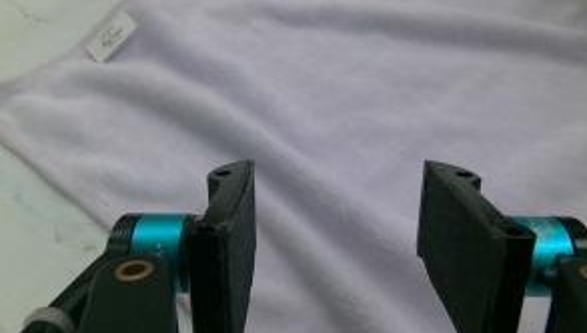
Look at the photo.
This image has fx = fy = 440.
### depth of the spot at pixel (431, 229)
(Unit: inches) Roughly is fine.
Roughly 4 inches

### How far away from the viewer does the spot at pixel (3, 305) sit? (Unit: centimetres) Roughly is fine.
Roughly 16 centimetres

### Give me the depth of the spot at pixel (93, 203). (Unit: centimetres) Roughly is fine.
Roughly 19 centimetres

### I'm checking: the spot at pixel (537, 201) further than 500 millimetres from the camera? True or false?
False

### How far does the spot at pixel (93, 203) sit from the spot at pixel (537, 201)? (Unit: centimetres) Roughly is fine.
Roughly 21 centimetres

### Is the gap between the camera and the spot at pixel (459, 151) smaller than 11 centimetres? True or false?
False

